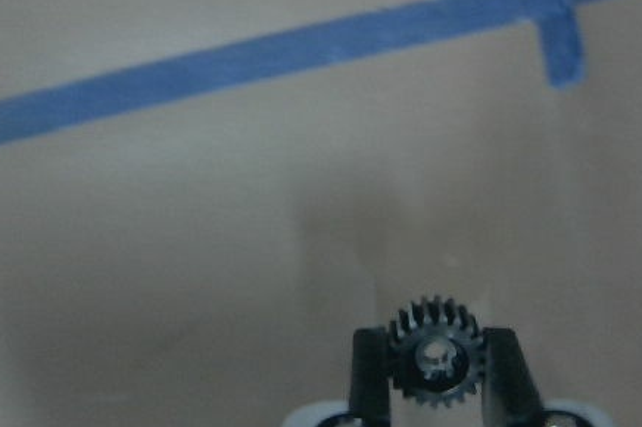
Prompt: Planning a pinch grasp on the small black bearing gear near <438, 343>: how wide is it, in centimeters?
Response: 2 cm.

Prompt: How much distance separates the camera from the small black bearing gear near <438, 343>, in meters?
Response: 0.14 m.

